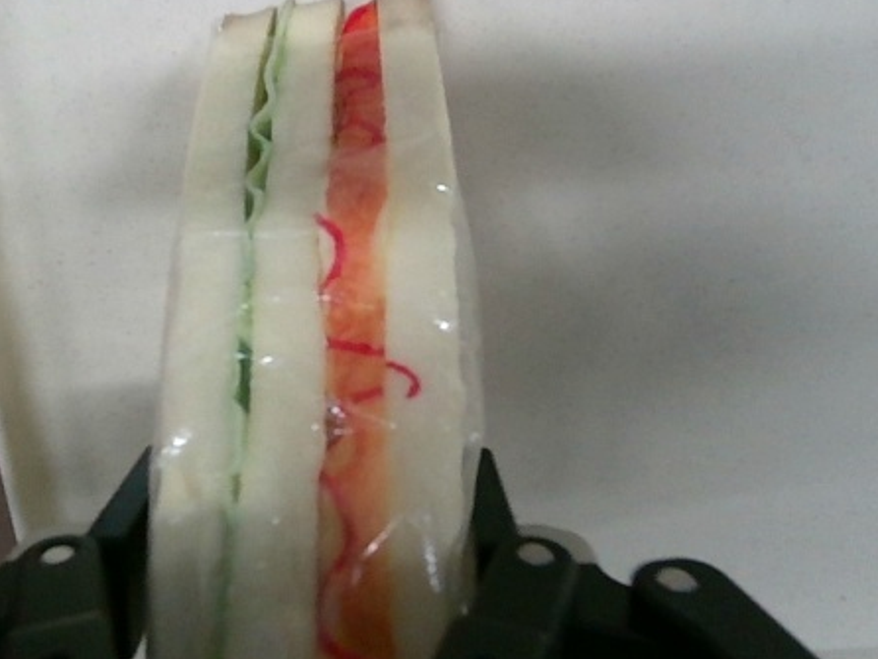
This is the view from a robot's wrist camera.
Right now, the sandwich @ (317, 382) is 50 millimeters from the gripper tips.
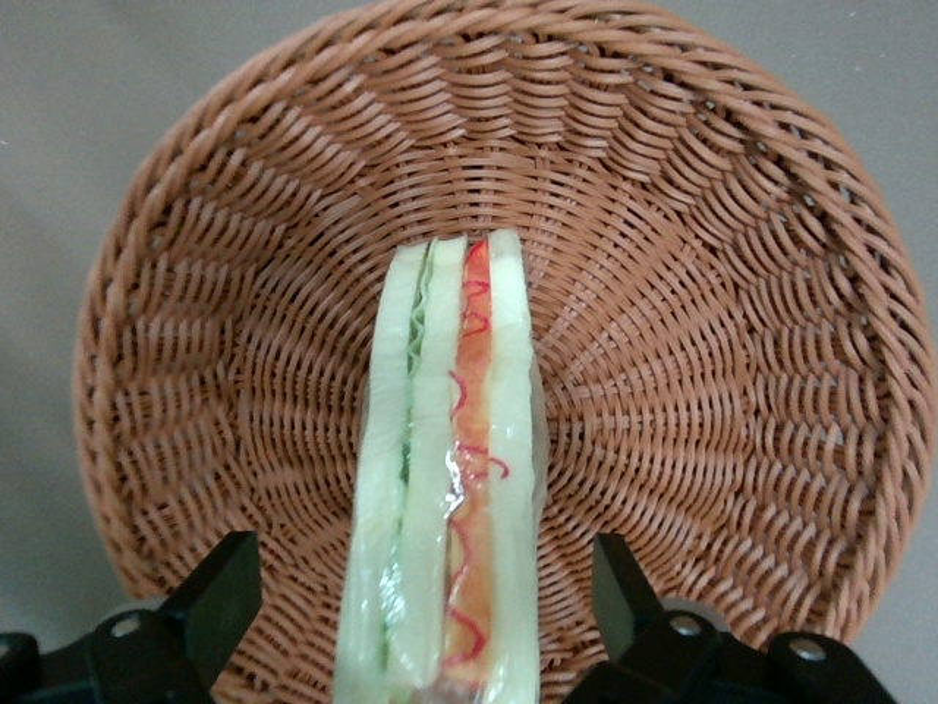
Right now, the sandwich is 19 millimeters from the gripper tips.
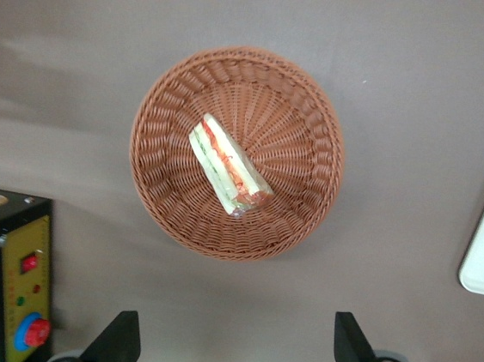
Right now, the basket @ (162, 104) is 375 millimeters from the gripper tips.
